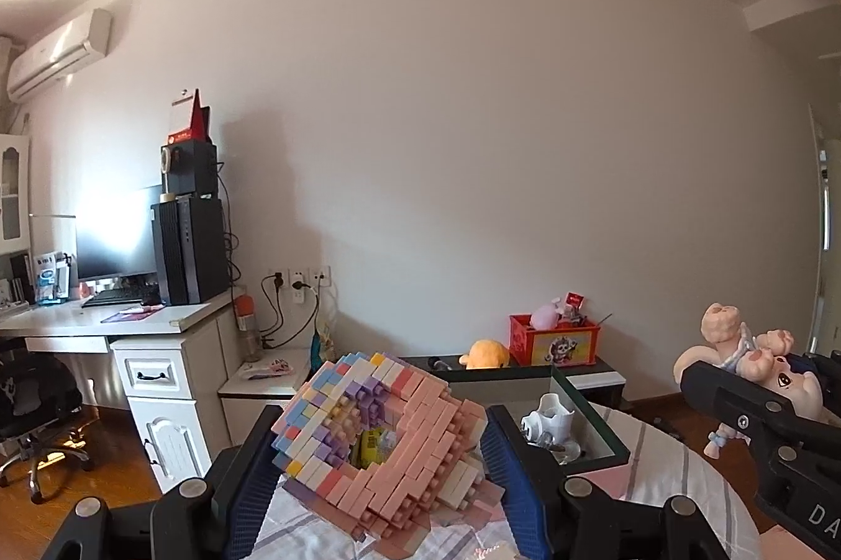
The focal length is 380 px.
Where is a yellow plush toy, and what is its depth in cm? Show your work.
Location: (489, 354)
Endpoints: (467, 354), (509, 354)
Apparent size = 509 - 467 = 42 px
Physical size ≈ 15.2 cm
Depth = focal length × physical size / apparent size = 380 × 15.2 / 42 = 137.5 cm
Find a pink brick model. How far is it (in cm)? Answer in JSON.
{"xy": [430, 480], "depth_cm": 8.6}
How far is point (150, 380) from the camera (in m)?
1.065
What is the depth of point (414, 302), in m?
1.549
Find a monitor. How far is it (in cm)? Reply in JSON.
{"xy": [116, 225], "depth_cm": 133.9}
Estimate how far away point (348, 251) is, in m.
1.509
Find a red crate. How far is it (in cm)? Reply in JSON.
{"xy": [530, 345], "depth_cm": 136.6}
